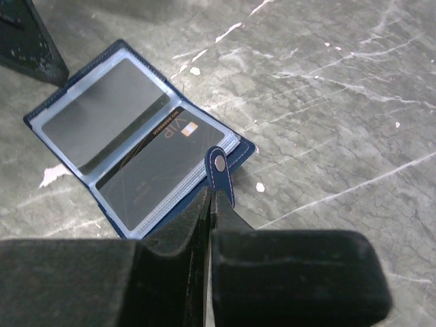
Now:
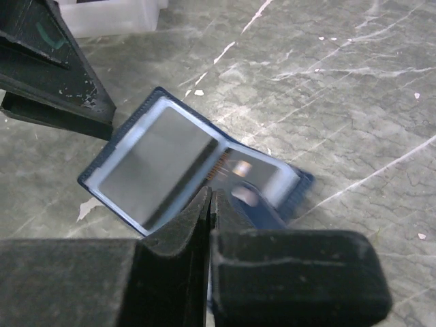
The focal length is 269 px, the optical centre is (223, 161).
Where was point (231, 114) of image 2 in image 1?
[225, 102]
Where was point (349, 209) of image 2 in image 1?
[320, 219]
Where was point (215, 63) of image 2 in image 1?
[217, 41]
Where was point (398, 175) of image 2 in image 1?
[366, 195]
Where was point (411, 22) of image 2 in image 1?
[408, 51]
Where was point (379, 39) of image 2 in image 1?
[378, 60]
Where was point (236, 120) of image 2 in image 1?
[230, 111]
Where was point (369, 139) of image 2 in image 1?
[349, 158]
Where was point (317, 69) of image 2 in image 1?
[317, 76]
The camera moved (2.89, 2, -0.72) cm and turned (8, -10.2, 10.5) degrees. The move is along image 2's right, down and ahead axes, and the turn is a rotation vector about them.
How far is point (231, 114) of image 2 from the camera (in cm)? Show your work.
Match in image 1: (225, 102)
Lens distortion: small
Corrected for the turn = (225, 102) rotated by (-8, 10.2, -10.5) degrees = (265, 136)
Shift in x = 265 - 231 = 34 px
Pixels from centre = 265 - 223 = 42 px
Depth = (focal length · move right - pixels from centre · move ahead) / shift = (269 · 2.89 - 42 · (-0.72)) / 34 = (777.41 - (-30.24)) / 34 = 807.65 / 34 = 23.8 cm
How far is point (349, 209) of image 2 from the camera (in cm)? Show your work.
Match in image 1: (320, 219)
Lens distortion: small
Corrected for the turn = (320, 219) rotated by (-8, 10.2, -10.5) degrees = (398, 241)
Shift in x = 398 - 349 = 49 px
Pixels from centre = 398 - 223 = 175 px
Depth = (focal length · move right - pixels from centre · move ahead) / shift = (269 · 2.89 - 175 · (-0.72)) / 49 = (777.41 - (-126)) / 49 = 903.41 / 49 = 18.4 cm
